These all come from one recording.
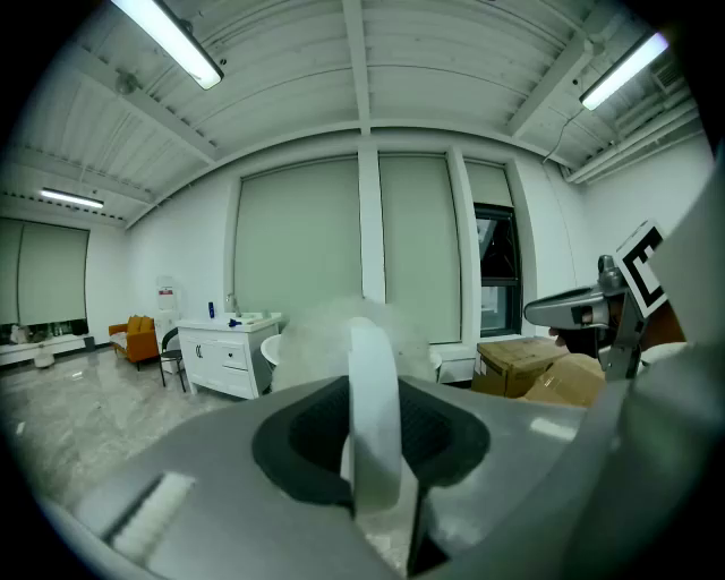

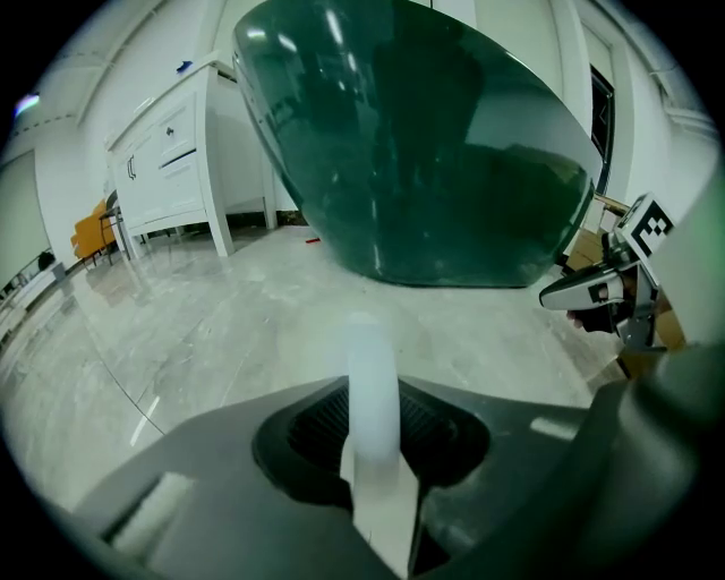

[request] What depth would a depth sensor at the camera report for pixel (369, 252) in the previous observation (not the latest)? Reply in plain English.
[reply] It's 1.49m away.
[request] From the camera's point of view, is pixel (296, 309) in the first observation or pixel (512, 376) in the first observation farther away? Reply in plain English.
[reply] Pixel (296, 309) in the first observation is deeper.
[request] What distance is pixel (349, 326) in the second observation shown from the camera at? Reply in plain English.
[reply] I'd say 0.30m.
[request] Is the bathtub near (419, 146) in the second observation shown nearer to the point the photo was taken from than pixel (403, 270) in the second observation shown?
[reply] Yes.
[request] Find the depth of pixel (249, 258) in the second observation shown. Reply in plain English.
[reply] That's 0.55m.
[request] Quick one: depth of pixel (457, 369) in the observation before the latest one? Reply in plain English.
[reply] 1.44m.
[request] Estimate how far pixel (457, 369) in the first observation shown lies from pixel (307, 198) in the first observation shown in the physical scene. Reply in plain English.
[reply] Looks like 2.30m.
